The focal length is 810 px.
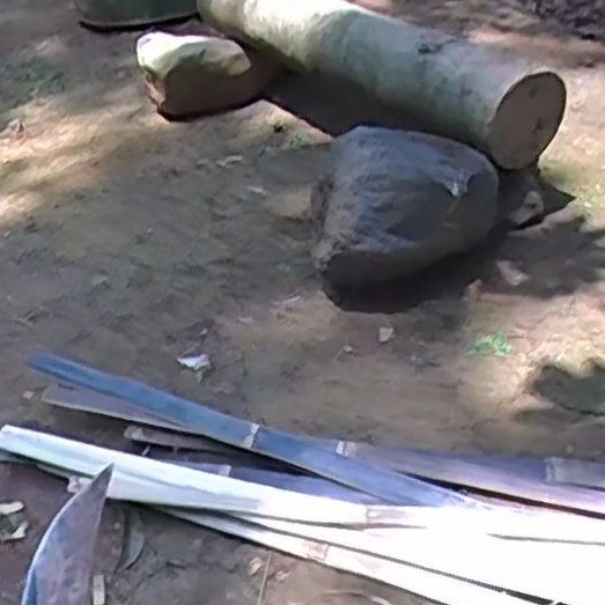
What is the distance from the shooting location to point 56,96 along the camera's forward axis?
2170 mm

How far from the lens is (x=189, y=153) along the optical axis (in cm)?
175.8

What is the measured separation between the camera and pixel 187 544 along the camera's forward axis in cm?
88.0

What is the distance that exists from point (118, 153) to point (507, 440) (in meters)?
1.167

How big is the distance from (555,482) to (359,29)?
0.931 m

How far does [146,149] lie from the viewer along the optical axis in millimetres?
1803

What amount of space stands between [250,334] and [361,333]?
0.539 feet

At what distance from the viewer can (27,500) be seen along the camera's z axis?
0.964m

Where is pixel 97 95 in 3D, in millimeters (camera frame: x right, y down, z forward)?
(-541, -547, 2144)

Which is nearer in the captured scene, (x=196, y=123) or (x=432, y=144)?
(x=432, y=144)

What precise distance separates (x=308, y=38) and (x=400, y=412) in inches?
35.48

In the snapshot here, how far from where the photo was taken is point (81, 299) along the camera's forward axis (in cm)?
133.6

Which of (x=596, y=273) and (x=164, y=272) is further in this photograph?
(x=164, y=272)

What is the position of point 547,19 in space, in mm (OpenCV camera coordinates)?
(659, -761, 2199)

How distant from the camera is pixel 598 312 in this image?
1.142 m

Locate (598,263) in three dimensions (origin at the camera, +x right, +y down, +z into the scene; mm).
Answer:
(447, -59, 1230)

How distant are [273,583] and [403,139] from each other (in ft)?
2.114

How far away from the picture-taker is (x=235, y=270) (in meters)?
1.323

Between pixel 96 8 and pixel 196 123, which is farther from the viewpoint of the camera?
pixel 96 8

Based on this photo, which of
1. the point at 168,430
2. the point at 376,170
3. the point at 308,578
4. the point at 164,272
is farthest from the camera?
the point at 164,272

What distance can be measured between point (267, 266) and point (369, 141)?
283 millimetres

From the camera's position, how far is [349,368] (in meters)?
1.091

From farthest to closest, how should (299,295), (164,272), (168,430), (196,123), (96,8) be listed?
(96,8) → (196,123) → (164,272) → (299,295) → (168,430)
